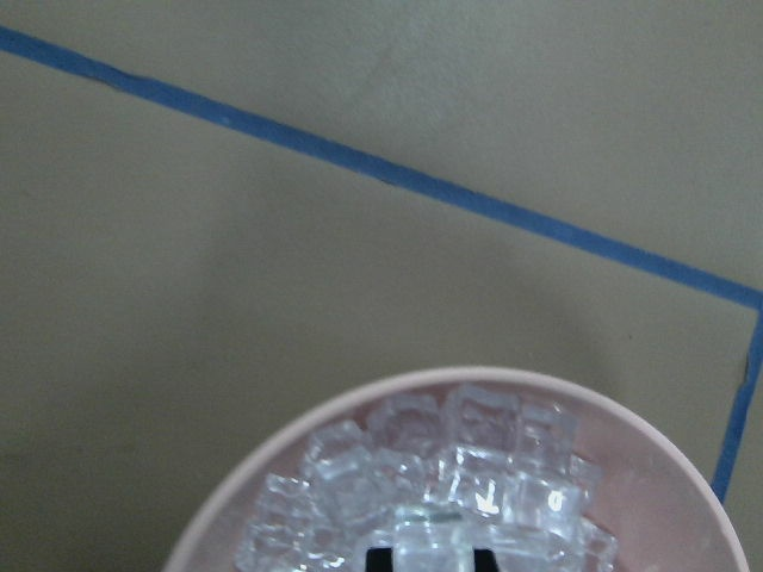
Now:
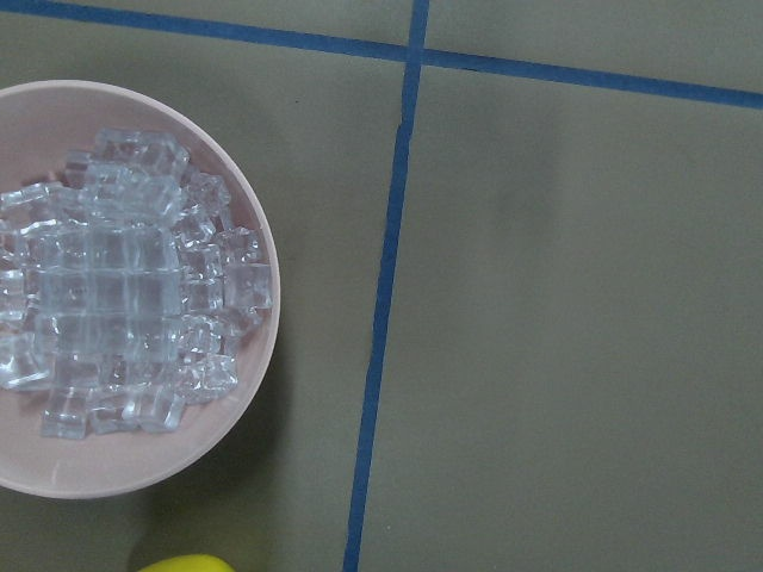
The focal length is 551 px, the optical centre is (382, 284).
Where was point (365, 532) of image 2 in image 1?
out of view
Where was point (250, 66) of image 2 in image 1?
[585, 284]
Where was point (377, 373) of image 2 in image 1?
out of view
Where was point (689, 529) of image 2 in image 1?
out of view
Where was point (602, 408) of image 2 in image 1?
out of view
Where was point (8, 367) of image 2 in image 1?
out of view
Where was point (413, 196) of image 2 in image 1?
[740, 472]
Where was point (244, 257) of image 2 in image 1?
out of view
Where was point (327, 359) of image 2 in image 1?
out of view
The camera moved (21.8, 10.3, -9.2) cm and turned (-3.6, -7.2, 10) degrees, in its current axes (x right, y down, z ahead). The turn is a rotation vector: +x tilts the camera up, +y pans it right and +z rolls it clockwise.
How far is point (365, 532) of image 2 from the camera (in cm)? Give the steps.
Same point in image 1: out of view, so can't triangulate
Depth by eye ≈ 37.3 cm
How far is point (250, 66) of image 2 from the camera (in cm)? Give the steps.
Same point in image 1: (585, 284)
Lens distortion: small
Without the rotation = (585, 284) rotated by (3.6, 7.2, -10) degrees = (662, 205)
Parallax in x = 662 − 250 = 412 px
Pixels from centre = 662 − 382 = 280 px
Depth = (focal length × move right − pixels from centre × move ahead) ÷ parallax = (551 × 21.8 − 280 × (-9.2)) ÷ 412 = (12011.8 − (-2576)) ÷ 412 = 14587.8 ÷ 412 = 35.4 cm
